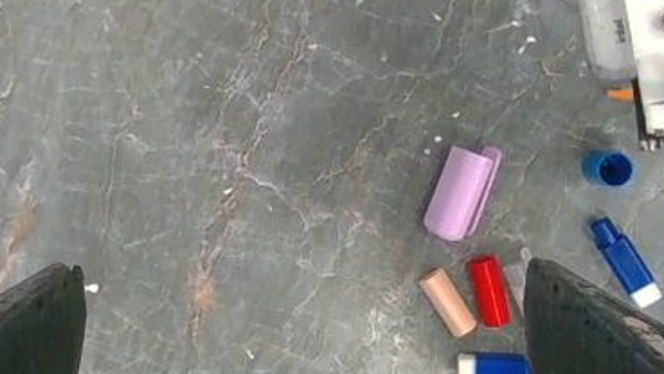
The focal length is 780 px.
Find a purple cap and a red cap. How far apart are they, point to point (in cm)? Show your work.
Purple cap: pixel (459, 196), depth ≈ 33.8 cm
Red cap: pixel (486, 276), depth ≈ 34.9 cm
Gap in the image plane ≈ 3.8 cm
Depth gap = 34.9 − 33.8 = 1.1 cm
Total distance = √(gap in the image plane² + depth gap²) = √(3.8² + 1.1²) = 4.0 cm
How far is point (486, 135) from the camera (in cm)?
35.5
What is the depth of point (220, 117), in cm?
37.4
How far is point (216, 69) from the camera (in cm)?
37.3
